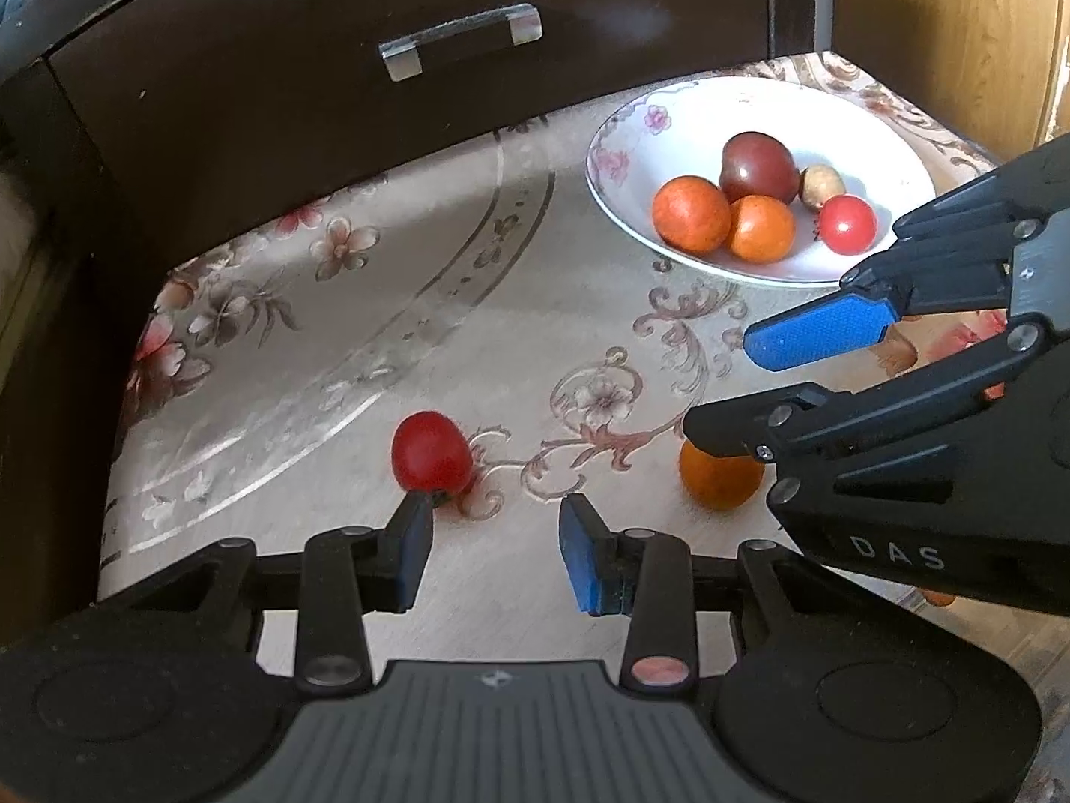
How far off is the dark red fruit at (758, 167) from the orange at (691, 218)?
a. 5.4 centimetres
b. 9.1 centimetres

a. 5.4 centimetres

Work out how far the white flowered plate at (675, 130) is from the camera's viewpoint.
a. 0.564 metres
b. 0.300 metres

b. 0.300 metres

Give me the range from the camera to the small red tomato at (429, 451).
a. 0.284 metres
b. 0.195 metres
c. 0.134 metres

b. 0.195 metres

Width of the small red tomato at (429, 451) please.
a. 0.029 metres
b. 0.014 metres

a. 0.029 metres

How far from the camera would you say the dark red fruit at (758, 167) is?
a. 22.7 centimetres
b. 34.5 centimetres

a. 22.7 centimetres

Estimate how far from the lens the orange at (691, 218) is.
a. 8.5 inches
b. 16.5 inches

a. 8.5 inches

